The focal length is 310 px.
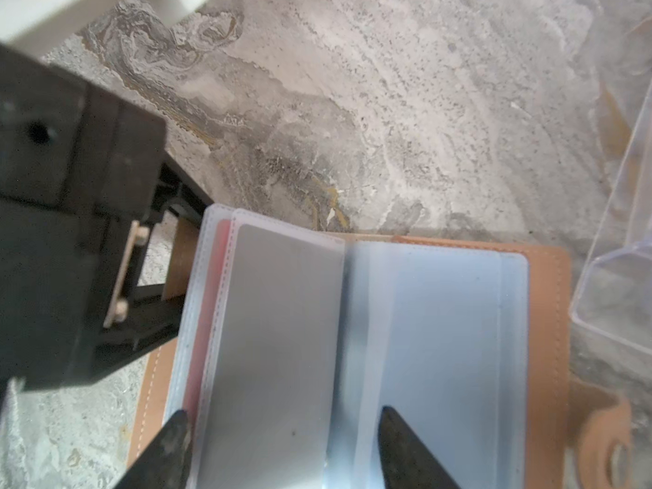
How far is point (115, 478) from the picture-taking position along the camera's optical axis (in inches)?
5.56

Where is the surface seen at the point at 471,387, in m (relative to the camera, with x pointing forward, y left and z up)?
(0.116, -0.049, -0.046)

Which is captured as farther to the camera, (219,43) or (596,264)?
(219,43)

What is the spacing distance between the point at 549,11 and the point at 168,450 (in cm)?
21.1

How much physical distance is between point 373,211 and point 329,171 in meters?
0.028

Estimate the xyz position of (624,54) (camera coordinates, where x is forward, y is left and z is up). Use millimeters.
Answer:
(144, -119, 71)

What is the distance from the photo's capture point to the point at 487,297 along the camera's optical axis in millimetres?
119

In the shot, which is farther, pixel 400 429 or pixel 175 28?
pixel 175 28

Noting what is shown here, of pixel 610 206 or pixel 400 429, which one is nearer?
pixel 400 429

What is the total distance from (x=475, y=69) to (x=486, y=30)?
0.060 feet

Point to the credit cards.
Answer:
[274,360]

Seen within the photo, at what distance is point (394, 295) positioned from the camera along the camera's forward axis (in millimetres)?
126

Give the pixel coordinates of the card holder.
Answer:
(546,312)

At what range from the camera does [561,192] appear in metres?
0.138

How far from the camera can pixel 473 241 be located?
138 mm

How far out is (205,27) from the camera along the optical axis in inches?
6.96

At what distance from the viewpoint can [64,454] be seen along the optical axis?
0.480ft

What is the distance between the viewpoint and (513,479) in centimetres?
11.0
